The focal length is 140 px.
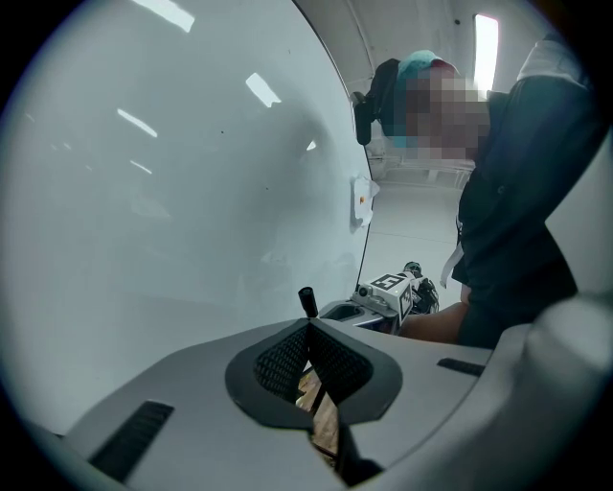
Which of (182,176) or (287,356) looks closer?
(287,356)

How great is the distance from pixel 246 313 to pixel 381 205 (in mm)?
2553

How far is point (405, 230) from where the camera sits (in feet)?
6.317

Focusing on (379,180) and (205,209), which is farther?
(379,180)

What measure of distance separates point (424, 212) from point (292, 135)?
98.53 inches

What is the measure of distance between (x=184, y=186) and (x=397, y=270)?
2.178 m

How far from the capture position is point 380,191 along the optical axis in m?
2.342

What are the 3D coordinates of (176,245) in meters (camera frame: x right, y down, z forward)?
(-0.129, 0.000, 0.113)

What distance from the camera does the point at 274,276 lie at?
232mm

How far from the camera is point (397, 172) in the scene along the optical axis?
2.054 metres

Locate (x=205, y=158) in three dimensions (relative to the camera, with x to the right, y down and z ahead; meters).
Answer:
(-0.109, -0.092, 0.121)

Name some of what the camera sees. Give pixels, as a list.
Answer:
- whiteboard (172, 193)

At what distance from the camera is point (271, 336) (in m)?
0.078

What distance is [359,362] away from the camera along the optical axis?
5.9cm

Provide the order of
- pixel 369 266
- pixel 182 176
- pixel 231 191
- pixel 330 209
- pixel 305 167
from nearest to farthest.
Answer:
1. pixel 182 176
2. pixel 231 191
3. pixel 305 167
4. pixel 330 209
5. pixel 369 266

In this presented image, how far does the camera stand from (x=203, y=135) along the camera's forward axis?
0.112 meters

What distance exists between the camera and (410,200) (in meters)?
2.041

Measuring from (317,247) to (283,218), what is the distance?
13.0 cm
